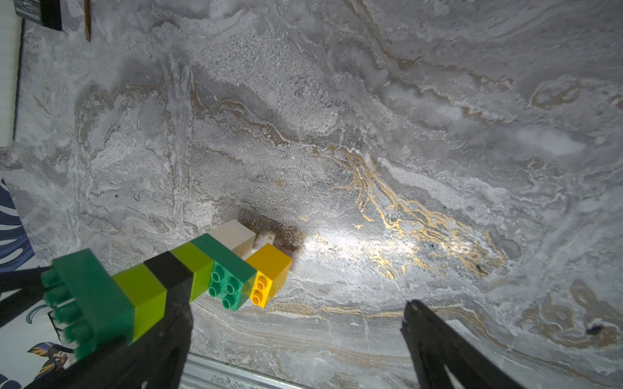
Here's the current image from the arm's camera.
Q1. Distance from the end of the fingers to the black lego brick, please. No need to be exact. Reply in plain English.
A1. 119 millimeters, roughly.

